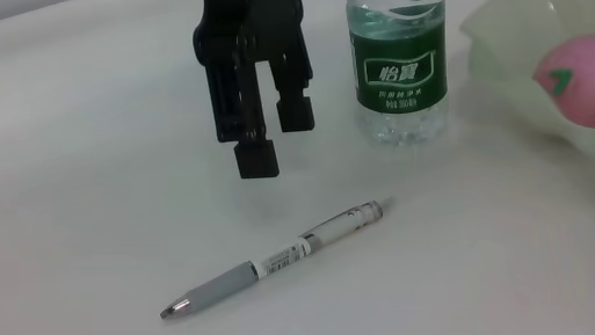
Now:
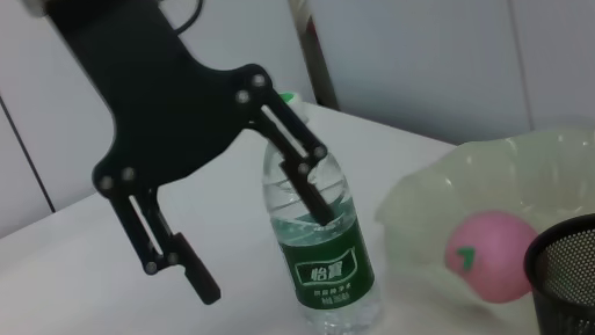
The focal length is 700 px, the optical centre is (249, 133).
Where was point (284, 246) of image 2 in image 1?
[357, 37]
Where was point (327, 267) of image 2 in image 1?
[400, 67]
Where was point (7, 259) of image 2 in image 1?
[55, 27]
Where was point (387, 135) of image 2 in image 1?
out of view
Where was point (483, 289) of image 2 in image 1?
[570, 115]
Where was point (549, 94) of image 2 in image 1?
out of view
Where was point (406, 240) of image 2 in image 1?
[491, 55]
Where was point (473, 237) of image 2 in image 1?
[573, 58]
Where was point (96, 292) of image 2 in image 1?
[143, 70]
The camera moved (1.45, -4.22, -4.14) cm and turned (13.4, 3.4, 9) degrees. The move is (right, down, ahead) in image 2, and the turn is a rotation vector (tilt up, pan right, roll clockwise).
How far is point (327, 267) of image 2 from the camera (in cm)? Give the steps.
In image 1: (400, 67)
Lens distortion: small
Without the rotation = (400, 67) rotated by (-13.4, -3.4, -9) degrees = (358, 211)
Parallax in y = 211 - 267 = -56 px
Pixels from centre = 211 - 133 = 78 px
Depth = (focal length · move down - pixels from centre · move ahead) / parallax = (700 · (-4.22) - 78 · (-4.14)) / (-56) = (-2954 - (-322.92)) / (-56) = -2631.08 / (-56) = 47.0 cm
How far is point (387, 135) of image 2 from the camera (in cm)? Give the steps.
In image 1: out of view, so can't triangulate
Depth ≈ 80.4 cm
